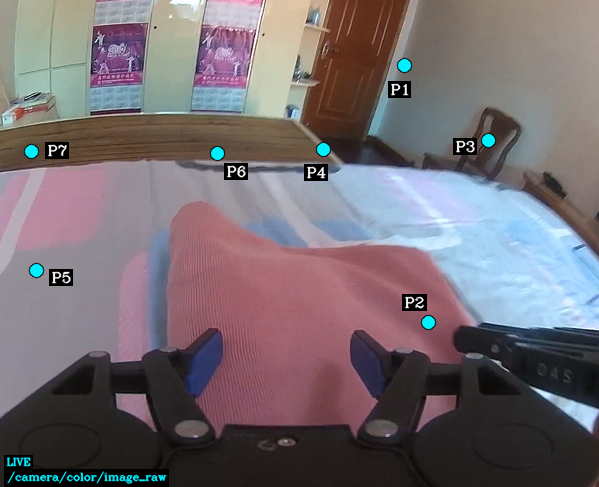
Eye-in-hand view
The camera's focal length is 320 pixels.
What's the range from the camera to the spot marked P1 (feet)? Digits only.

9.3

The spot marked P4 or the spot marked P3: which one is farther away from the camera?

spot marked P3

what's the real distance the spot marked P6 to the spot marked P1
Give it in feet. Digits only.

8.4

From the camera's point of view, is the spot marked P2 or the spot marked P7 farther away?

spot marked P7

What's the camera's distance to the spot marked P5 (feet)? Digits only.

0.7

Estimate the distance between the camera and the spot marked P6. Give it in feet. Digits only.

4.3

